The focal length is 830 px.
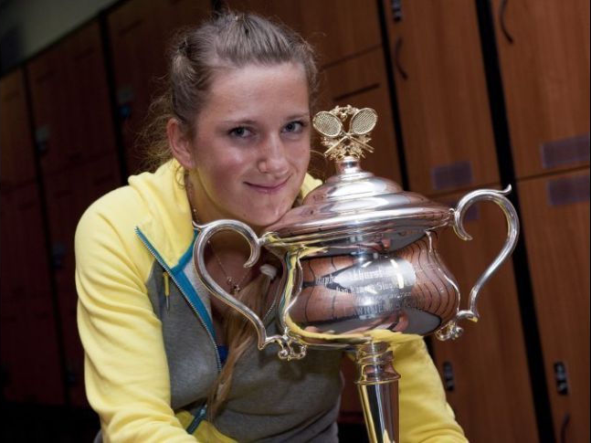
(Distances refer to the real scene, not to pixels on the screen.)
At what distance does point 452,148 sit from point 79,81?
2.73 meters

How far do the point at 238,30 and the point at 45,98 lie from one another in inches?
170

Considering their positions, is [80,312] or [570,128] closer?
[80,312]

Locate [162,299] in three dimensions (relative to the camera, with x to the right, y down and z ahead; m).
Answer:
(-0.18, 0.10, 1.09)

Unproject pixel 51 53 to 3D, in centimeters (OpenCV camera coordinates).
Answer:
(-146, -101, 496)

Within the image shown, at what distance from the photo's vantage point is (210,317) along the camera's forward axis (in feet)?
3.59

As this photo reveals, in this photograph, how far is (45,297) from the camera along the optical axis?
5226mm

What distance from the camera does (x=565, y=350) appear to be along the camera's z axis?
234 centimetres

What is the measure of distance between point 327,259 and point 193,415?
46 cm

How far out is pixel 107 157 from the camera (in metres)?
4.50

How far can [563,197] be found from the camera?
2.33m

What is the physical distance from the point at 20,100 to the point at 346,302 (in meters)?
5.01

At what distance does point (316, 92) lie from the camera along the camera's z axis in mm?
1243

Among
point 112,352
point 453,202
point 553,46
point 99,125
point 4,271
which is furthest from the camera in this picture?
point 4,271

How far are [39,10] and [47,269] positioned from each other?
5.36ft

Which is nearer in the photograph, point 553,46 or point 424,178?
point 553,46

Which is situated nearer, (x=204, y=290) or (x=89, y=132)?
(x=204, y=290)

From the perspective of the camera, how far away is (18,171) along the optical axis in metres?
5.49

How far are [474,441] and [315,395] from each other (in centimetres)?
162

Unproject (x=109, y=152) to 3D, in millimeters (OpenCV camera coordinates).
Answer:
(-1009, -371, 4484)

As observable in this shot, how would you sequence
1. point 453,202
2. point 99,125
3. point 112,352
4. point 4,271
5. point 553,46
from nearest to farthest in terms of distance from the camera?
point 112,352
point 553,46
point 453,202
point 99,125
point 4,271

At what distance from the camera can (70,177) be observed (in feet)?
16.0

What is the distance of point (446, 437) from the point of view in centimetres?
100
